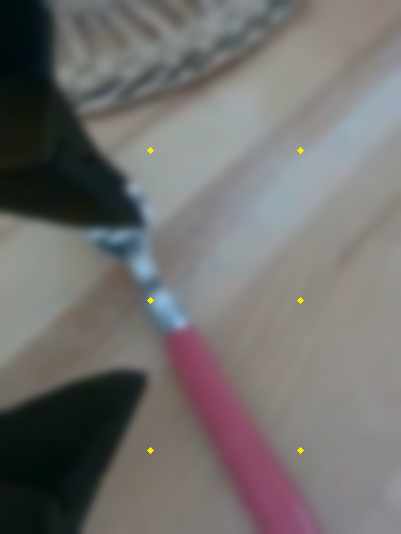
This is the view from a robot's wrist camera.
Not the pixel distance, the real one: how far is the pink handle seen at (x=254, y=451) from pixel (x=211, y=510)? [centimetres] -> 2.7 cm
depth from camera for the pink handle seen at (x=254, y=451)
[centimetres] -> 13.1 cm
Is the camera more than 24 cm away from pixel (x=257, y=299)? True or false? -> False
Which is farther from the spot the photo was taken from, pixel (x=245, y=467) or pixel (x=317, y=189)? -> Pixel (x=317, y=189)
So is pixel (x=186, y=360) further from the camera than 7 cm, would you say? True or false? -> True
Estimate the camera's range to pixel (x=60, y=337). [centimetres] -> 14.3 cm
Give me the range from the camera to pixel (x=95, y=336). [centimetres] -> 14.5 cm
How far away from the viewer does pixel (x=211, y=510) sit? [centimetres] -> 13.0 cm
